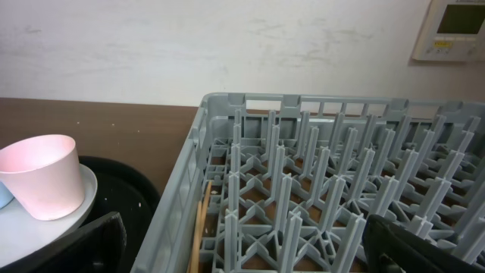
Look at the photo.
Measured along the approach axis, the fingertips are short of the pink cup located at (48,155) by 19.3 cm.
To be in line with the pink cup, the fingertips should slide 24.1 cm left.
